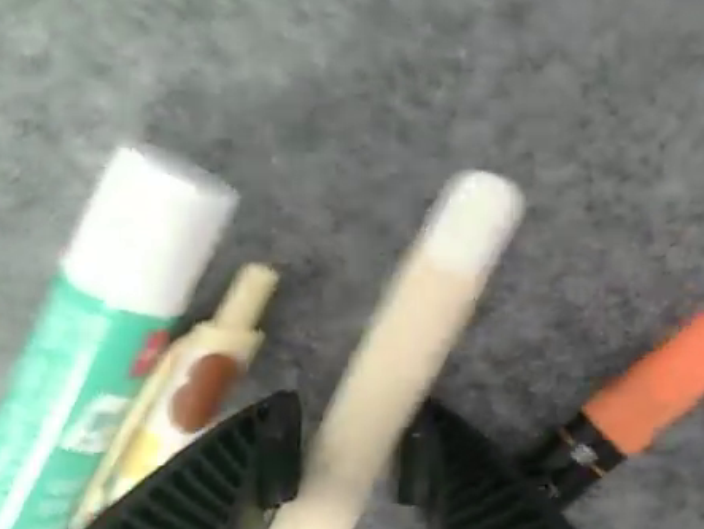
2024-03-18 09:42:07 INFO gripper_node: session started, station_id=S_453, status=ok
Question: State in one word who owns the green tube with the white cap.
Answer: Unknown

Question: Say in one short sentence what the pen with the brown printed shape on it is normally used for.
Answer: It is normally used for writing.

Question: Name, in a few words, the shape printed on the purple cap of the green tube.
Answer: The cap is white, not purple, and looks plain.

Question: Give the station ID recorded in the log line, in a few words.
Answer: S_453

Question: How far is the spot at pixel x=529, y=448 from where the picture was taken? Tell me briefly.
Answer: Depth: 11.5 cm.

